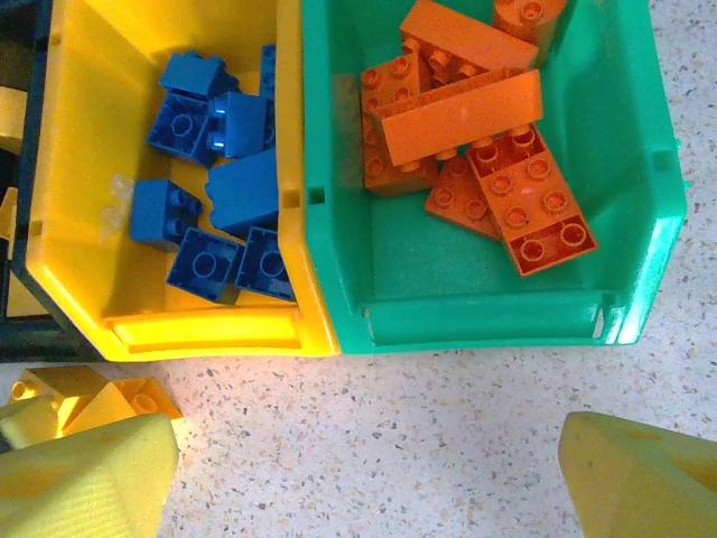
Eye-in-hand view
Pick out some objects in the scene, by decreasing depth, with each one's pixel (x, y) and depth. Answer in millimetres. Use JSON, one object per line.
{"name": "blue toy brick", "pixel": [180, 128], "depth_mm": 241}
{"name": "blue toy brick", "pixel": [269, 52], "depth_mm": 234}
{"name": "blue toy brick", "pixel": [188, 74], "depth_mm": 231}
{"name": "blue toy brick", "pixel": [205, 266], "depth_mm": 223}
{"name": "green plastic bin", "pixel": [394, 276], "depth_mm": 221}
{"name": "blue toy brick", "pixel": [163, 212], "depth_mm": 220}
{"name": "yellow toy brick", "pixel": [118, 399], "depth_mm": 215}
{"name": "blue toy brick", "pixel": [239, 120], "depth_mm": 214}
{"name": "yellow plastic bin", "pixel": [106, 58], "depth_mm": 213}
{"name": "blue toy brick", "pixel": [262, 270], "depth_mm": 213}
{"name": "orange toy brick", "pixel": [457, 197], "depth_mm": 212}
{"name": "blue toy brick", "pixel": [243, 194], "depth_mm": 212}
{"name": "orange toy brick", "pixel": [455, 45], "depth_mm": 201}
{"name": "orange toy brick", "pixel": [541, 223], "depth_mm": 179}
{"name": "orange toy brick", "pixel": [438, 121], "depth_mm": 168}

